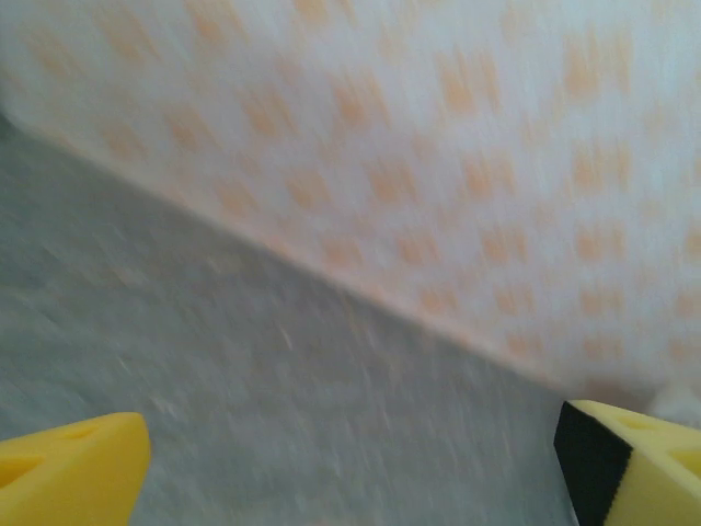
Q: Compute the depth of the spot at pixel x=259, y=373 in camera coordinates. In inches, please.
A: Looks like 17.4 inches.
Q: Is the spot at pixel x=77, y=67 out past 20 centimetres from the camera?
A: Yes
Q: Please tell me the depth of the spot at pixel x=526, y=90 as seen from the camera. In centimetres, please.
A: Close to 34.9 centimetres.
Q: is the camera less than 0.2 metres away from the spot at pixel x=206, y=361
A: No
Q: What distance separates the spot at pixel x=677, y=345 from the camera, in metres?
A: It's about 0.525 metres away.
